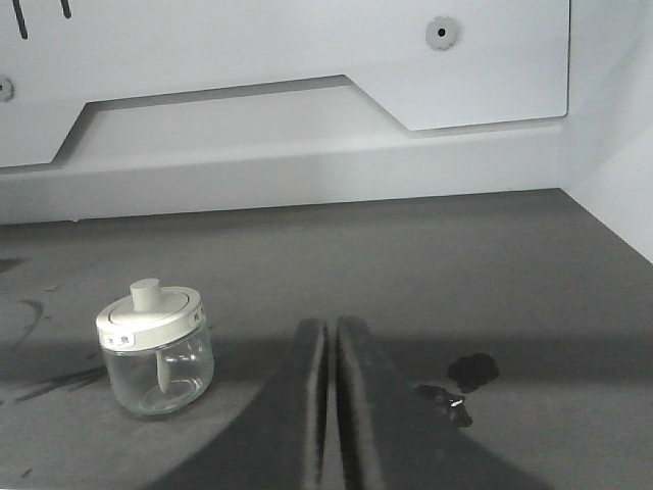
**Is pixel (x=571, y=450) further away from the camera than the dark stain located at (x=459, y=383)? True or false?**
False

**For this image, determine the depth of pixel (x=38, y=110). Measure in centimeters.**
103.0 cm

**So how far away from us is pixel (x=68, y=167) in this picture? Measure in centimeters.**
108.0 cm

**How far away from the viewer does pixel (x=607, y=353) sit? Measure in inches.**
16.6 in

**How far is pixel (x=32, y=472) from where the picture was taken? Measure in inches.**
14.2 in

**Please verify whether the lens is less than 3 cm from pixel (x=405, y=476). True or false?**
False

